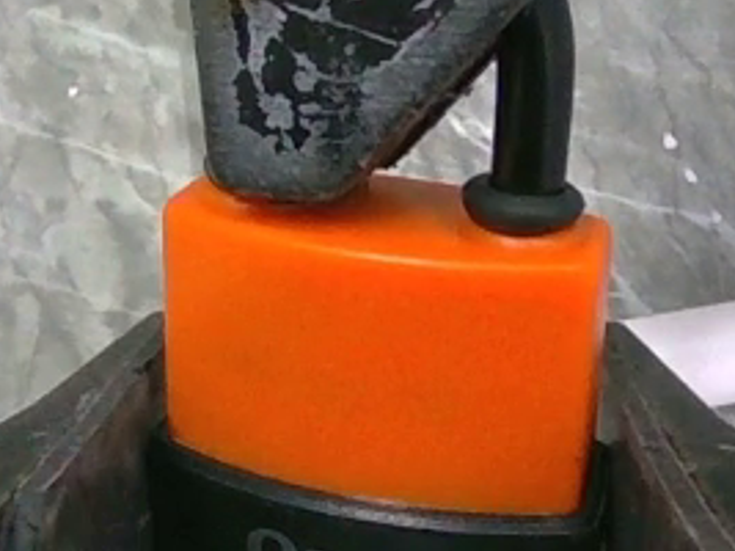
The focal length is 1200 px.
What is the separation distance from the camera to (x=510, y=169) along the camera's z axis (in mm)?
111

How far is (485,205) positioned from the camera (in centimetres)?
11.2

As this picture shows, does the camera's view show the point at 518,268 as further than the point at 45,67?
No

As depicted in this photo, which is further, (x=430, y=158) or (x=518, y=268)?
(x=430, y=158)

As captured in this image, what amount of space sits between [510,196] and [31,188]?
0.693ft

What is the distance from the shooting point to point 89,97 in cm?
30.3

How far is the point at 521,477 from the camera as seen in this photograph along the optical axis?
0.378 ft

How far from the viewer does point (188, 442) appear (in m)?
0.12

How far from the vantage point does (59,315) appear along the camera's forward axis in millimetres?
297

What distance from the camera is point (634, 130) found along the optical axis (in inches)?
12.63

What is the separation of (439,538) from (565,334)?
2.3cm

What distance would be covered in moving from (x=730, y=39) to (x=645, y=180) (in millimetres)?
49

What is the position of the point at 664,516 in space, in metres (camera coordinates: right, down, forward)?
(0.024, 0.019, 0.097)

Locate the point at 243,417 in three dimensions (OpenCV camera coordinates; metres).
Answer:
(-0.012, 0.014, 0.119)

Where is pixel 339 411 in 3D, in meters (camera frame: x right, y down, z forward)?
(-0.002, 0.013, 0.116)

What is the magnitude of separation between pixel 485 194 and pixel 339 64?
0.074ft

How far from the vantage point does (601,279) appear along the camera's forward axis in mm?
110

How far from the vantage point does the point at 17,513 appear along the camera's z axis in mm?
92

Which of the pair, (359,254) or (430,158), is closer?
(359,254)

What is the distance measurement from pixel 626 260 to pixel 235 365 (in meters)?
0.22

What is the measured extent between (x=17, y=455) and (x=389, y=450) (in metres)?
0.03
